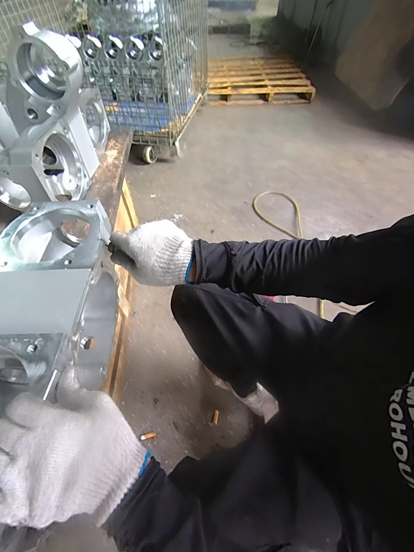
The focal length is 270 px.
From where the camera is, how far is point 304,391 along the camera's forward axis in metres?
0.500

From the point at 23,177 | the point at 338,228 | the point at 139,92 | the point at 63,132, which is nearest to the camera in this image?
the point at 23,177

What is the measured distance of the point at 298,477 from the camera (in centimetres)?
44.0

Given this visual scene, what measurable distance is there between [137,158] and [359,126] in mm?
1574

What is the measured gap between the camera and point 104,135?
0.851 metres

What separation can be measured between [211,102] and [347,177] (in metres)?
1.378

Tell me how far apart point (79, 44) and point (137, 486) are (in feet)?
9.081

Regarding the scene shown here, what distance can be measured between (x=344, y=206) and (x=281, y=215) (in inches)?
14.19

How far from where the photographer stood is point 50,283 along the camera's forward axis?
362mm

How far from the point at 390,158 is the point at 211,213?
1.169 m

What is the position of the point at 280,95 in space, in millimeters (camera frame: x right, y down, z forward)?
(610, -1499, 2177)

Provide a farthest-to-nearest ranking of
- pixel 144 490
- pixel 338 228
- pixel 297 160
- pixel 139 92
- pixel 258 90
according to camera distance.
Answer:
pixel 258 90 → pixel 297 160 → pixel 139 92 → pixel 338 228 → pixel 144 490

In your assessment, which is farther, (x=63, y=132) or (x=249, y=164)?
(x=249, y=164)

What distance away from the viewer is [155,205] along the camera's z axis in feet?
4.795

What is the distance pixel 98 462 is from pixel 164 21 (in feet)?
7.031

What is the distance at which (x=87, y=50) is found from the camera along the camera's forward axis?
1.995m

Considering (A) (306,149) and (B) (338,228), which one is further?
(A) (306,149)

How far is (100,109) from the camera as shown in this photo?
824mm

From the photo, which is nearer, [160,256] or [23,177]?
[160,256]

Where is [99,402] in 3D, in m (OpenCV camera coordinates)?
(-0.111, 0.130, 0.274)

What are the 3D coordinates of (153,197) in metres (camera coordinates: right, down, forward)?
(-0.310, -0.454, 1.507)

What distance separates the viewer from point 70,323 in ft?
1.047

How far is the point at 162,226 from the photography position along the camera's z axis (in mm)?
375
